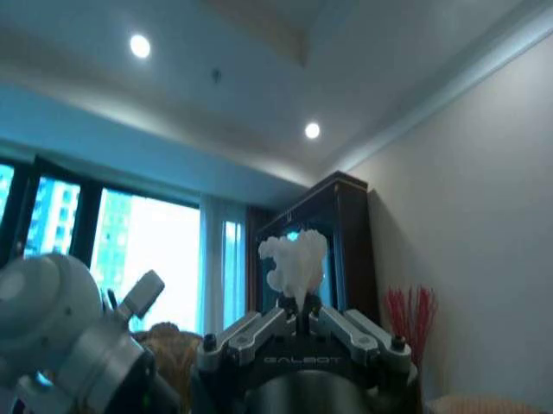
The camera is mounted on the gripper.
How far into the scene is the surface at (9,123), counting from the camera? Answer in centimeters. Number only. -> 214
how far between the surface at (185,115) and the surface at (9,123)
Answer in centimeters. Number only. -> 129
How far back from the lens is the surface at (237,291)? Answer in centimeters. Number only. -> 363
I wonder if the surface at (135,187) is further away from the camera than the surface at (185,115). -> Yes.
